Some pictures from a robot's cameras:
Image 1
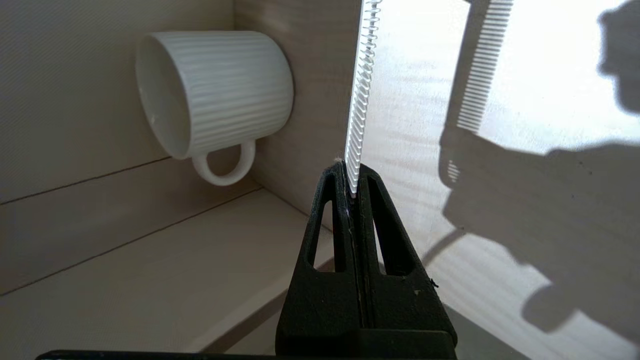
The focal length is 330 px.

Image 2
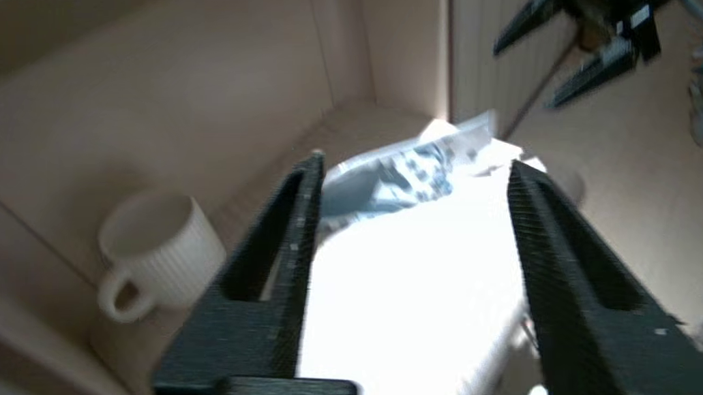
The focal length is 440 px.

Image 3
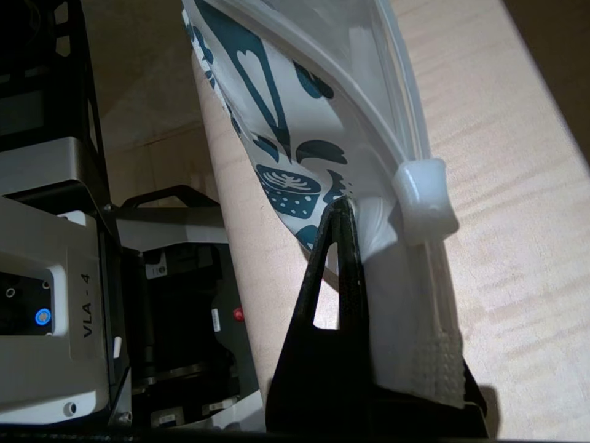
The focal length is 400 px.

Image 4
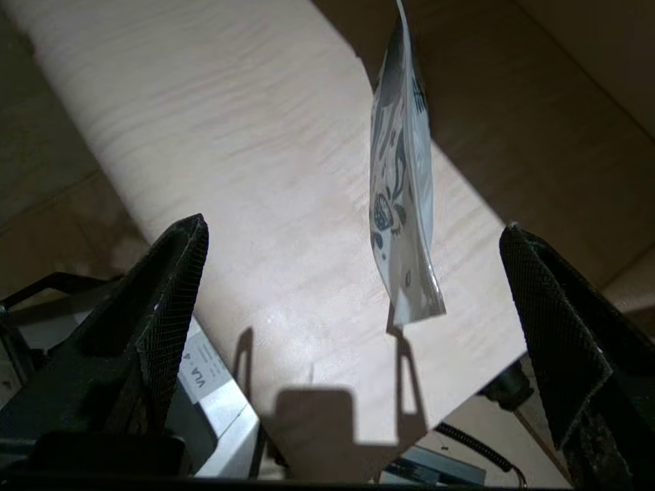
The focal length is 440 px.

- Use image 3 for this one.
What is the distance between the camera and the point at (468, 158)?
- ~8.7in
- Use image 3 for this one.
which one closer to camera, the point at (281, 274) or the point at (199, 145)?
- The point at (281, 274)
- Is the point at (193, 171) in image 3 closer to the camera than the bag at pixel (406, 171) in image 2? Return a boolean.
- False
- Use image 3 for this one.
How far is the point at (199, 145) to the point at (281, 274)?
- ~38.3in
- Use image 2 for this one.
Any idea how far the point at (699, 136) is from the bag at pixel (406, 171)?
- ~55.5in
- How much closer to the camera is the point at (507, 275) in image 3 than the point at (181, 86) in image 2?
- 10.2in
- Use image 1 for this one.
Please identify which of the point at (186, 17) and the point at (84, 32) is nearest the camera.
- The point at (84, 32)
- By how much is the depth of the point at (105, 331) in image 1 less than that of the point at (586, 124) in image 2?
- 52.0in
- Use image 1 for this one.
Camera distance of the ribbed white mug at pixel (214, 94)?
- ~8.9in
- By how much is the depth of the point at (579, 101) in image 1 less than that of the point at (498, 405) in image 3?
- 1.5in
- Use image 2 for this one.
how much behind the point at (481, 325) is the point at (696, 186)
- ~35.1in
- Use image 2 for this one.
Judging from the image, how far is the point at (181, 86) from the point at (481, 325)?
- ~14.9in
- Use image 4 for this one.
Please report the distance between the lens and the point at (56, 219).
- ~41.3in
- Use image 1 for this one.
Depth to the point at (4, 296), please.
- ~8.6in
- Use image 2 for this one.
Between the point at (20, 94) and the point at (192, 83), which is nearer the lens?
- The point at (20, 94)
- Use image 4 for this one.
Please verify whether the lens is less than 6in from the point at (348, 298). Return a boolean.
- False
